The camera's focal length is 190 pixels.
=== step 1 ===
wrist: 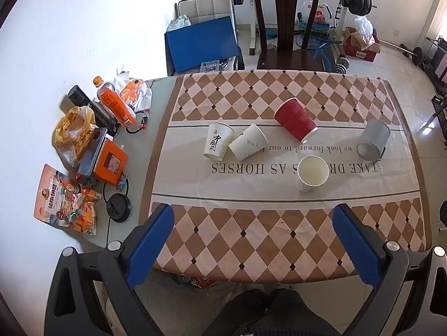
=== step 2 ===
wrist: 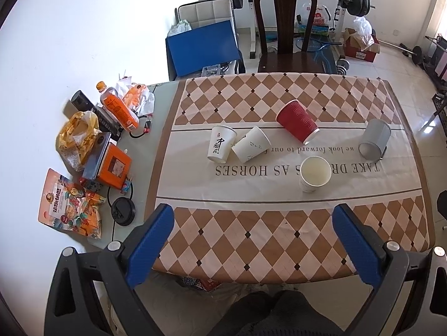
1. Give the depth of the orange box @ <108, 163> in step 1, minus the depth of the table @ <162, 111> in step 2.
-20.4 cm
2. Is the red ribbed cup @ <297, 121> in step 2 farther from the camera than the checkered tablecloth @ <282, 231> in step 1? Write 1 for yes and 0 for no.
1
